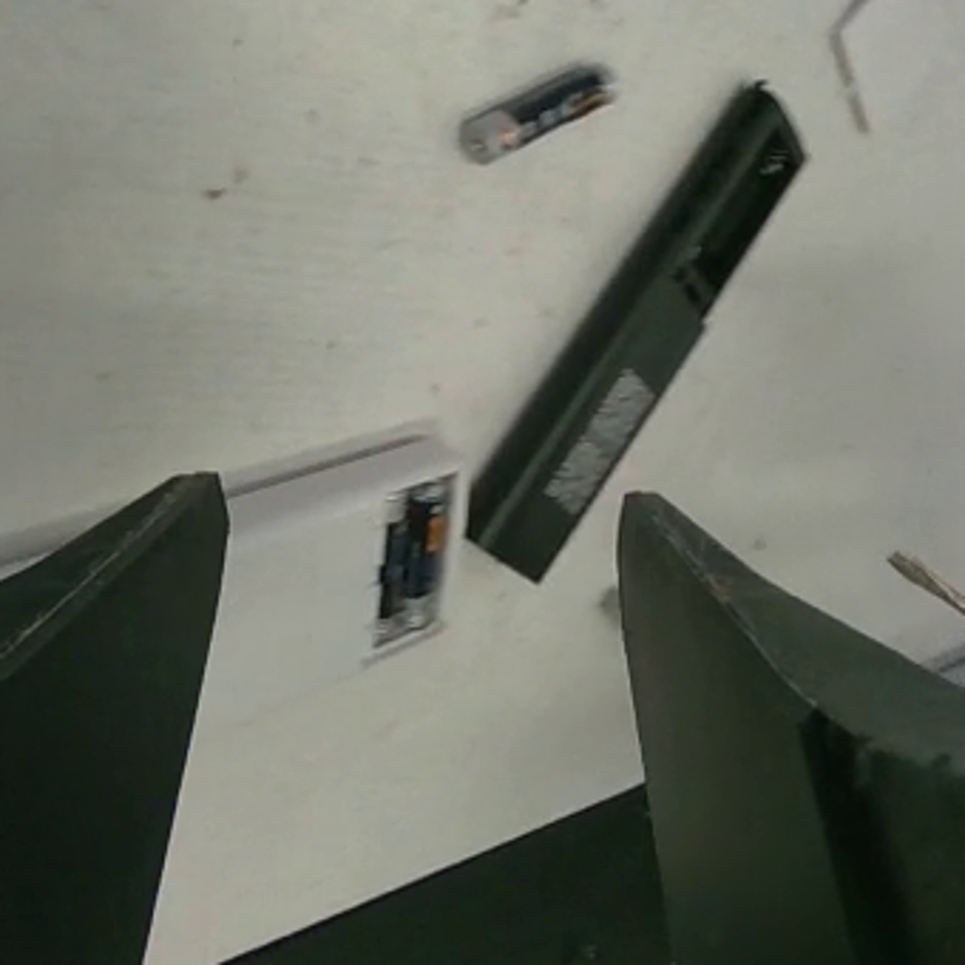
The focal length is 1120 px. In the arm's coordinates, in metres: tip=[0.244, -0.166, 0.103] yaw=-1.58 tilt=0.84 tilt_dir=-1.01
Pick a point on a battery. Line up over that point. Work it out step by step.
Battery: at (577, 92)
Going straight down, the gripper lands at: (105, 313)
Offset right in the image ≈ 0.116 m
Offset up in the image ≈ 0.026 m
Image right, in the arm's axes = (cos(yaw), sin(yaw)) = (cos(-1.58), sin(-1.58)) = (-0.009, -1.000)
Image up, in the arm's axes = (-sin(yaw), cos(yaw)) = (1.000, -0.009)
Move = offset right * image right + offset up * image up = 0.116 * (-0.009, -1.000) + 0.026 * (1.000, -0.009) = (0.025, -0.116) m
New position = tip + move = (0.244, -0.166) + (0.025, -0.116) = (0.269, -0.282) m
Distance to move = sqrt(0.025^2 + (-0.116)^2) = 0.119 m
Lined up before the move (within 0.02 m)? 0.119 >= 0.02, so no
